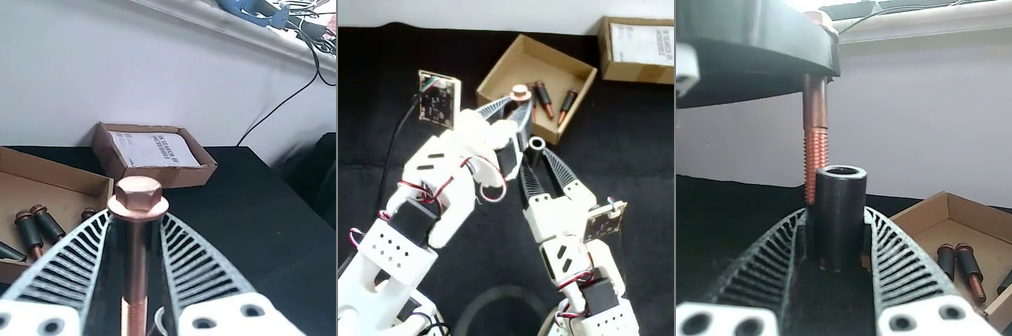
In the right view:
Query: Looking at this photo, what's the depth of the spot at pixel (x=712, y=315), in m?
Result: about 0.075 m
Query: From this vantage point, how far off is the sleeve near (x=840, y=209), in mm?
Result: about 120 mm
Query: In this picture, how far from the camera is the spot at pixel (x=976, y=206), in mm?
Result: about 405 mm
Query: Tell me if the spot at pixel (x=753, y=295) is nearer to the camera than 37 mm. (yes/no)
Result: no
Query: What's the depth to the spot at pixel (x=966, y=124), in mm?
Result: about 444 mm
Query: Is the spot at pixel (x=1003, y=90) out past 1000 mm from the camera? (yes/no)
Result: no
